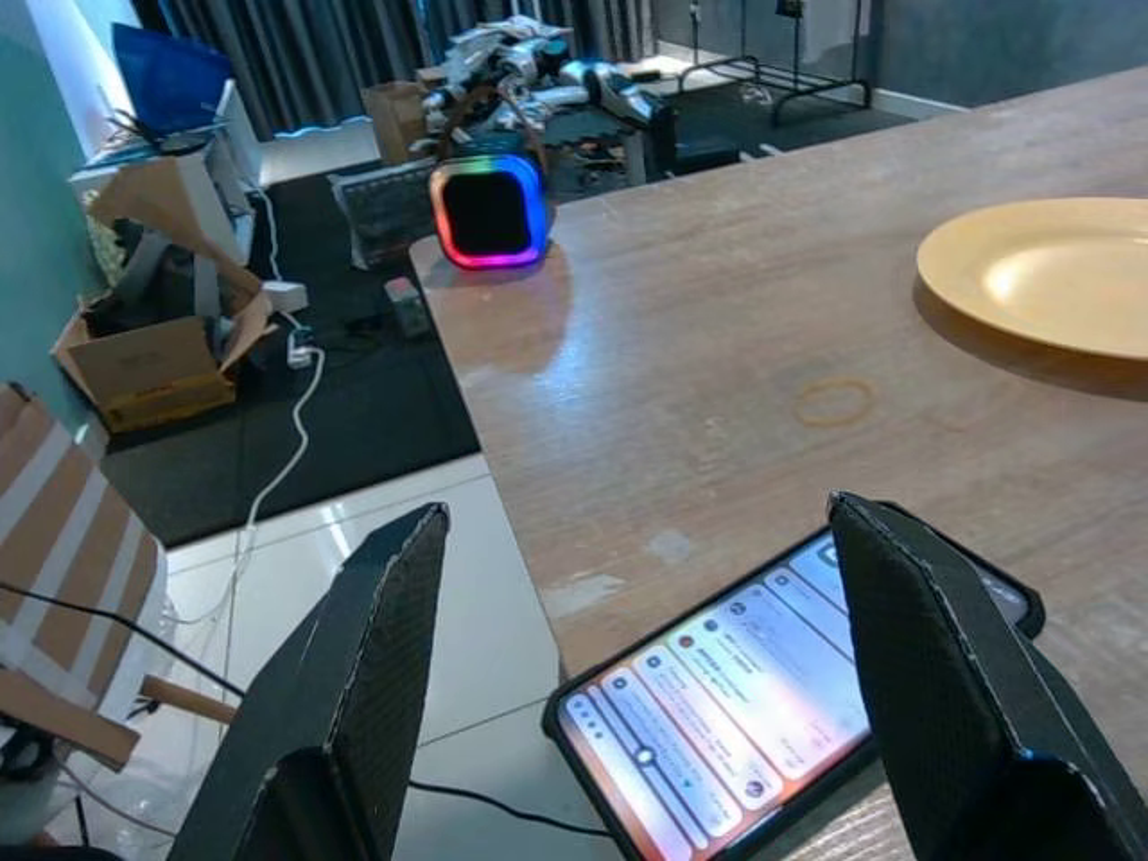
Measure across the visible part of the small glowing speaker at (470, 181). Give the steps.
Real size ≈ 8.5 cm
Endpoints: (429, 188), (544, 169)
Size in the image = √((544 − 429)² + (188 − 169)²) = 117 px
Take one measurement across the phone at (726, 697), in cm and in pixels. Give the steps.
Real size ≈ 7.2 cm
Endpoints: (678, 617), (798, 817)
Size in the image = √((798 − 678)² + (817 − 617)²) = 233 px
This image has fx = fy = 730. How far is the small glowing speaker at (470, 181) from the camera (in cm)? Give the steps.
Distance = focal length × real size ÷ size in the image = 730 × 8.5 ÷ 117 = 53.0 cm
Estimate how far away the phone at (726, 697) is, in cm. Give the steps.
Distance = focal length × real size ÷ size in the image = 730 × 7.2 ÷ 233 = 22.6 cm
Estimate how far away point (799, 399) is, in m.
0.371
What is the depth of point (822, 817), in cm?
19.8
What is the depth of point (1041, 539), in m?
0.272
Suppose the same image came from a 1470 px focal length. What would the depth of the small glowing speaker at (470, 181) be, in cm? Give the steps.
Distance = focal length × real size ÷ size in the image = 1470 × 8.5 ÷ 117 = 106.8 cm
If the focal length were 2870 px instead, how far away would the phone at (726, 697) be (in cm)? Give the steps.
Distance = focal length × real size ÷ size in the image = 2870 × 7.2 ÷ 233 = 88.7 cm
